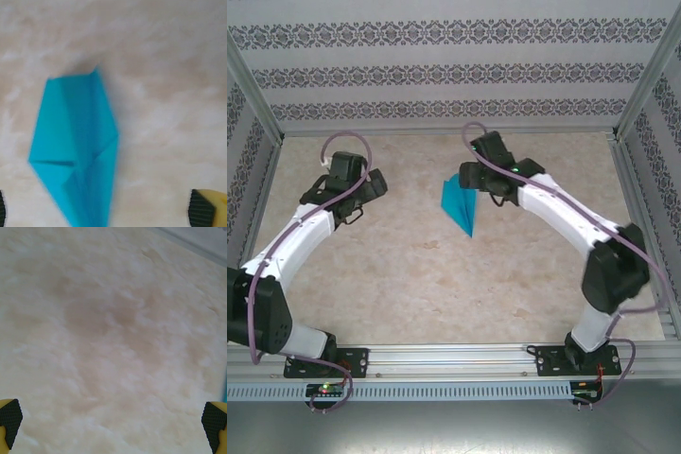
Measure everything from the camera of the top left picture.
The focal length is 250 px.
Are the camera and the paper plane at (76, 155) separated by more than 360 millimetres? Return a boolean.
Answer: false
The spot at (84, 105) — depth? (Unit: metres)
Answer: Maybe 0.285 metres.
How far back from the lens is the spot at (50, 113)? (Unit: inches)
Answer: The depth is 11.5 inches.
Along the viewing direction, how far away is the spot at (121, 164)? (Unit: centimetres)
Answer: Its depth is about 28.2 centimetres.
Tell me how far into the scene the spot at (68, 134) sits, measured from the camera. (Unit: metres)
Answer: Maybe 0.281 metres.
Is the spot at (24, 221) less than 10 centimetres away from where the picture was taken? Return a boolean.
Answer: false
